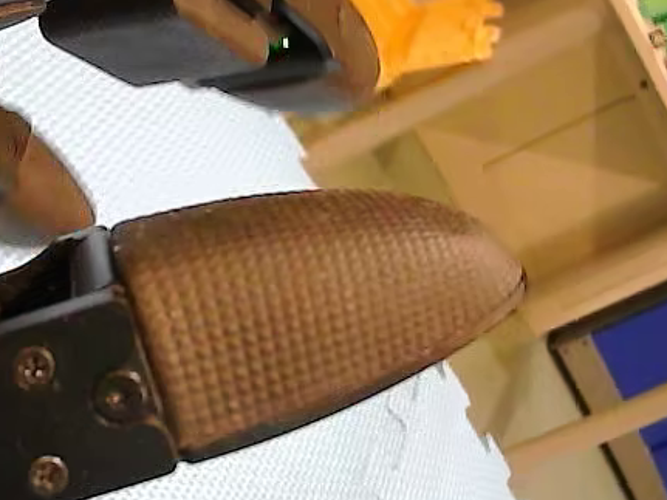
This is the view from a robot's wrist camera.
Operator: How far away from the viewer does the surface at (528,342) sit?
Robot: The z-distance from the camera to the surface at (528,342) is 2.44 m.
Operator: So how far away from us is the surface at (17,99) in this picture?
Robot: Looking through the camera, the surface at (17,99) is about 0.35 m away.
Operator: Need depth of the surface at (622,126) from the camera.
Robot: The scene depth at the surface at (622,126) is 2.22 m.
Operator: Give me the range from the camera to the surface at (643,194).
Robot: The surface at (643,194) is at a depth of 2.27 m.
